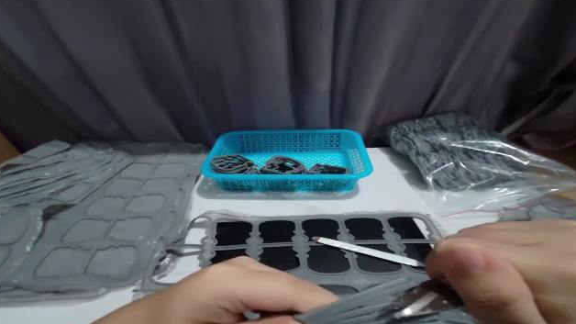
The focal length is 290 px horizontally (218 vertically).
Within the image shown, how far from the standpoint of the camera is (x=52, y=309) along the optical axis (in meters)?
0.300

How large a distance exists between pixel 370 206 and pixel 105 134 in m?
0.559

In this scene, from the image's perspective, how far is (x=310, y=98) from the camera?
568mm

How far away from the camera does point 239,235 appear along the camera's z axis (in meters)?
0.406

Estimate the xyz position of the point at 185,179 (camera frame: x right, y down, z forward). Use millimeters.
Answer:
(-182, 42, 517)

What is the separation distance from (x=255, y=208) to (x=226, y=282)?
34.7 centimetres

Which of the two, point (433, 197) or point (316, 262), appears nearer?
point (316, 262)

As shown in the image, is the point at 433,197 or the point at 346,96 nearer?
the point at 433,197

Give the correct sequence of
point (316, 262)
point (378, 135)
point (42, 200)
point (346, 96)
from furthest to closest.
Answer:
point (378, 135), point (346, 96), point (42, 200), point (316, 262)

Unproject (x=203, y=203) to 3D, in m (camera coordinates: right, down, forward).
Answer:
(-0.141, 0.093, 0.481)

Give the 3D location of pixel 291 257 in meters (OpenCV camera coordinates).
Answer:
(0.004, 0.164, 0.361)

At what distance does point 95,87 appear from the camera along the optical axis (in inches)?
21.21

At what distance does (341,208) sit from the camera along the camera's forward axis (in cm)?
46.2

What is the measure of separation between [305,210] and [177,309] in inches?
13.80

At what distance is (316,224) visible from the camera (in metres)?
0.426

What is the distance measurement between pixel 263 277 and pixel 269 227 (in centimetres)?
31.1

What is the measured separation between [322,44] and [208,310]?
50.3 centimetres

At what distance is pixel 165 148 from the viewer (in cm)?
63.7

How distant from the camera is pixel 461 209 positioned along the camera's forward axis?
0.455m

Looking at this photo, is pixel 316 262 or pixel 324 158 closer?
pixel 316 262

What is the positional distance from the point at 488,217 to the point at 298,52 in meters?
0.446

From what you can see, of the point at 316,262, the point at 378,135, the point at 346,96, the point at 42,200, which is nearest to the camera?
the point at 316,262

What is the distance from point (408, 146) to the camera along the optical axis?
0.557m
